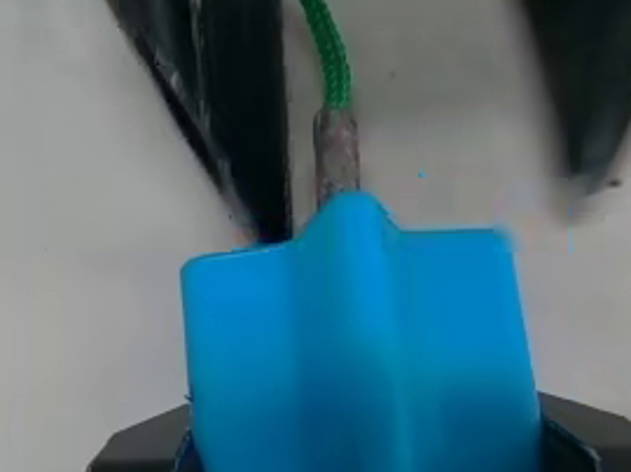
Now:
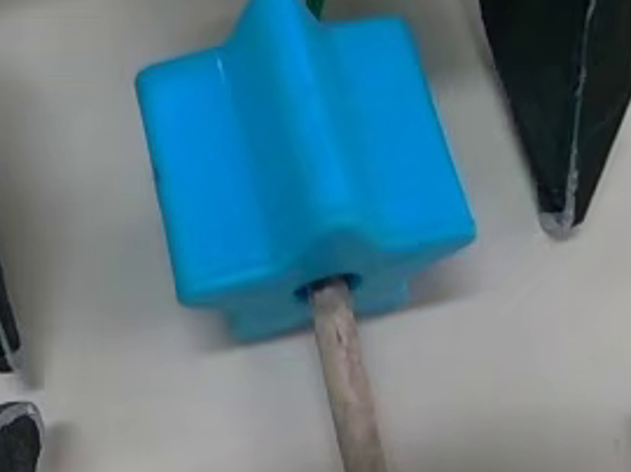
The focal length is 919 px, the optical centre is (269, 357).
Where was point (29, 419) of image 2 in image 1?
on the gripper
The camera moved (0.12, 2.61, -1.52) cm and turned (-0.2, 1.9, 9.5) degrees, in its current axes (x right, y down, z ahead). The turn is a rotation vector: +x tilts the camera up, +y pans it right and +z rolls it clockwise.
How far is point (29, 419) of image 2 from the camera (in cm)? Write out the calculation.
Match in image 1: it moves with the camera, so can't triangulate
Depth by eye ~ 10.3 cm
